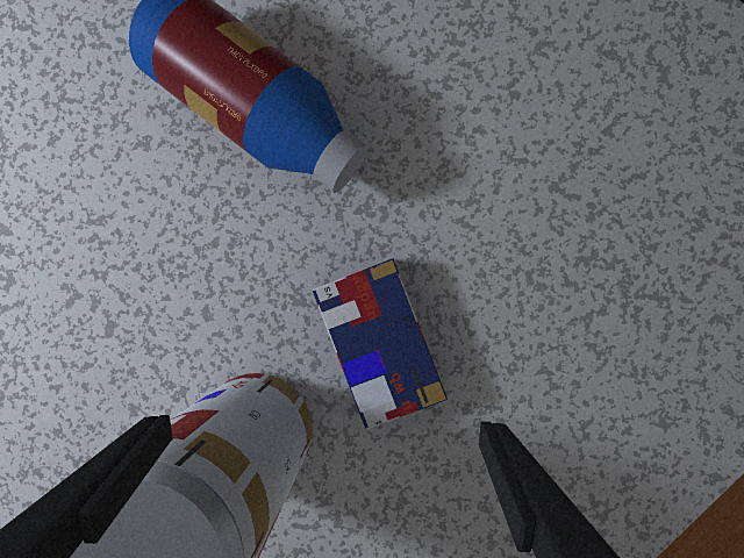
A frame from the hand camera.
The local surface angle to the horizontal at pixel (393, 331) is 0 deg.
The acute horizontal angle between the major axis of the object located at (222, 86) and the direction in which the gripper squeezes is 36 deg.
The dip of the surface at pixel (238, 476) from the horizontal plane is 90 deg.
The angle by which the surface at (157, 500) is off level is 0 deg.
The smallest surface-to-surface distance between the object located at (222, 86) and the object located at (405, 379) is 44 millimeters.
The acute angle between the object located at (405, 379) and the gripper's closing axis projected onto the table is 68 deg.
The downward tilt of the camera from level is 87 deg.
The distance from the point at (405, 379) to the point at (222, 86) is 173 millimeters.
